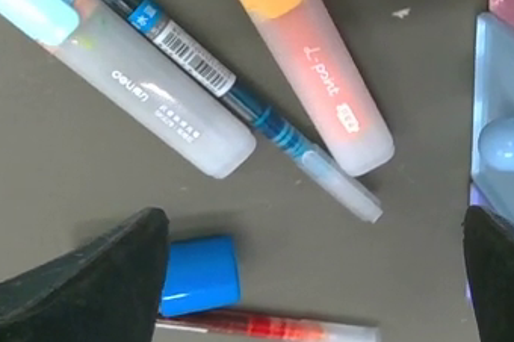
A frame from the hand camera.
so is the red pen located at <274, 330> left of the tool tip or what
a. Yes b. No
a. Yes
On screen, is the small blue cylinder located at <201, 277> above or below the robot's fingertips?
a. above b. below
b. below
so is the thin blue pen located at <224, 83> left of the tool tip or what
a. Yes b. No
a. Yes
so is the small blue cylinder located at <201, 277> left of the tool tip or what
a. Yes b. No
a. Yes
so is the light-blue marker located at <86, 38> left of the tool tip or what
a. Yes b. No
a. Yes
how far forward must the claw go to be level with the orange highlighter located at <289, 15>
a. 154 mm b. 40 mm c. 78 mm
c. 78 mm
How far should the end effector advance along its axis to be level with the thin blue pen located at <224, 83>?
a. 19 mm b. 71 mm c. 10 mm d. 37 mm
b. 71 mm
